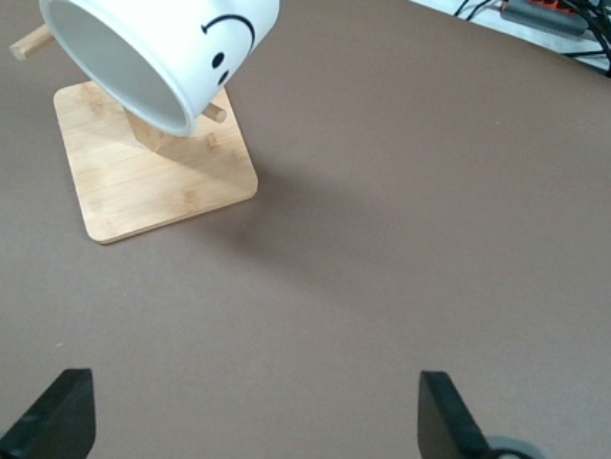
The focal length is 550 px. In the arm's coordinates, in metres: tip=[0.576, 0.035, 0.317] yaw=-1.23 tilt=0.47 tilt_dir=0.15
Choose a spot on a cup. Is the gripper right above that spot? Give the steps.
Cup: at (161, 14)
Going straight down, the gripper lands at: (246, 405)
Gap right in the picture ≈ -0.041 m
Gap up in the picture ≈ 0.161 m
Picture right, in the arm's axes = (cos(yaw), sin(yaw)) = (cos(-1.23), sin(-1.23)) = (0.334, -0.942)
Picture up, in the arm's axes = (-sin(yaw), cos(yaw)) = (0.942, 0.334)
Move = gap right * picture right + gap up * picture up = -0.041 * (0.334, -0.942) + 0.161 * (0.942, 0.334) = (0.138, 0.092) m
New position = tip + move = (0.576, 0.035) + (0.138, 0.092) = (0.714, 0.127) m
Length of the move = sqrt(0.138^2 + 0.092^2) = 0.166 m
Lined up (within 0.02 m)? 0.166 >= 0.02, so no
